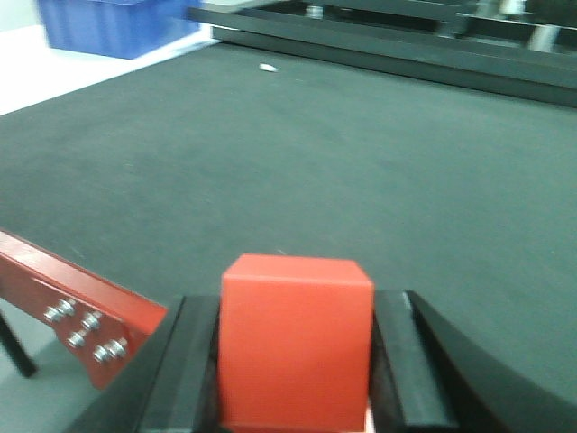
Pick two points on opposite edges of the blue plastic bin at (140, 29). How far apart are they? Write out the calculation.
True size: about 46.0 cm
Edges: (46, 29), (197, 29)
Size in the image = 197 - 46 = 151 px
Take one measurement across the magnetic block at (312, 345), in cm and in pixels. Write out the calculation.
True size: about 3.4 cm
Edges: (220, 340), (369, 349)
Size in the image = sqrt((369 - 220)^2 + (349 - 340)^2) = 149 px
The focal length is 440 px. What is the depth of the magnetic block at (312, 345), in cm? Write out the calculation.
Distance = focal length * true size / size in the image = 440 * 3.4 / 149 = 10.0 cm
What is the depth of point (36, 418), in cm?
110.1
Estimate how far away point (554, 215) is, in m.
0.61
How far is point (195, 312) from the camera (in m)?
0.11
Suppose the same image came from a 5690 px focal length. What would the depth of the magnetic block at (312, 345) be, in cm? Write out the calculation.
Distance = focal length * true size / size in the image = 5690 * 3.4 / 149 = 129.8 cm
